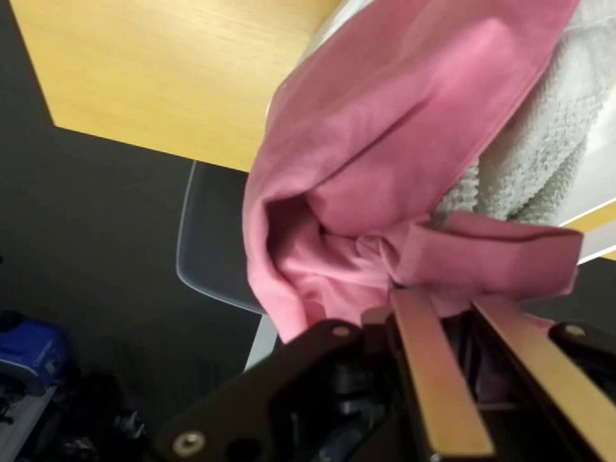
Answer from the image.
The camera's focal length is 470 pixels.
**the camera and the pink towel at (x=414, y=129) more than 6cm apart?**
yes

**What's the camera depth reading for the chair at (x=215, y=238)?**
Estimated at 87.3cm.

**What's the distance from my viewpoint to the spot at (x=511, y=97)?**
It's about 13.3cm away.

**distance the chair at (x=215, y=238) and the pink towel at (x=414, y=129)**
Somewhere around 76.0cm.

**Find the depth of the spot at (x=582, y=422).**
It's roughly 7.8cm from the lens.

